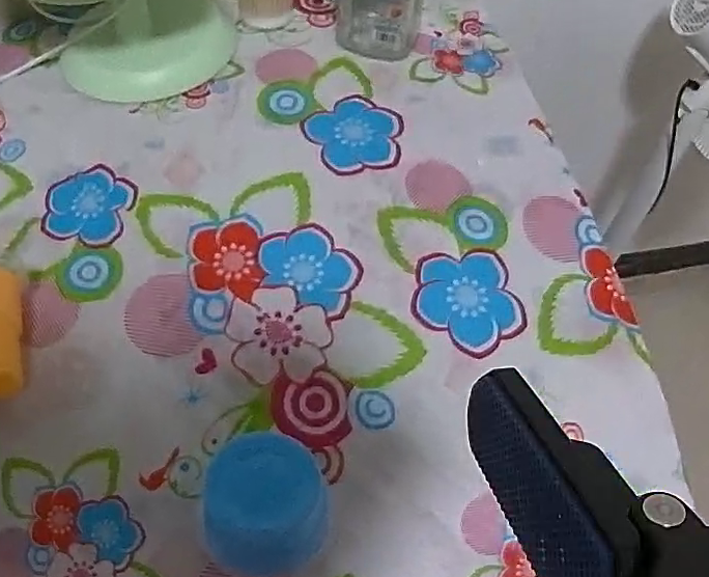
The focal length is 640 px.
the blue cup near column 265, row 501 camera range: 27 cm
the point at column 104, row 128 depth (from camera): 50 cm
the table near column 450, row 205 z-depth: 48 cm
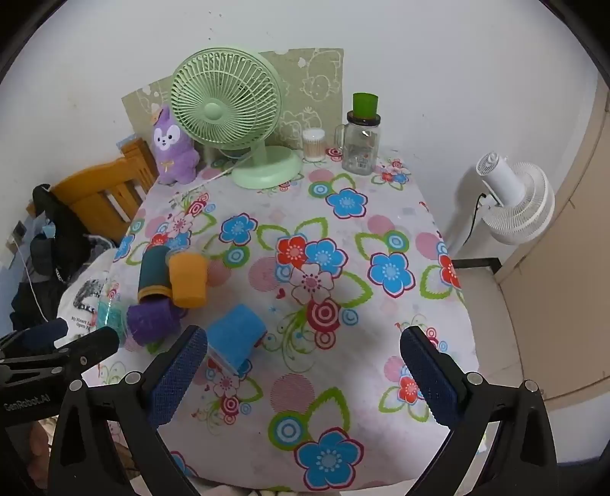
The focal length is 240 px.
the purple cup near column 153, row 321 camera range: 28 cm
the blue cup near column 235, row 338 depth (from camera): 27 cm
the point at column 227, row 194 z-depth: 50 cm
